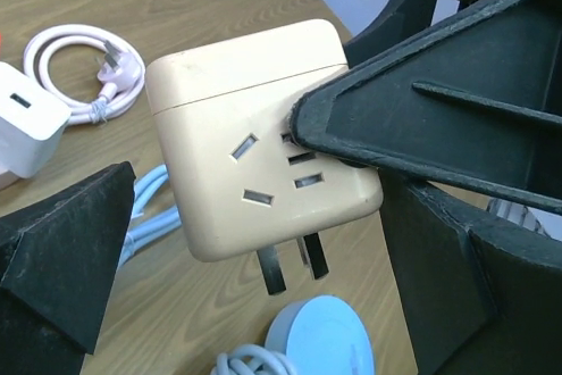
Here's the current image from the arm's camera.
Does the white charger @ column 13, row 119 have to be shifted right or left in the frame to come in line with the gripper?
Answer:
Right
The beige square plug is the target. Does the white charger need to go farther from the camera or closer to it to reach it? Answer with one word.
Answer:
Closer
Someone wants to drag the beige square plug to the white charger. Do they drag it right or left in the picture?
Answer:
Left
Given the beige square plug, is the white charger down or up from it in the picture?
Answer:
Up
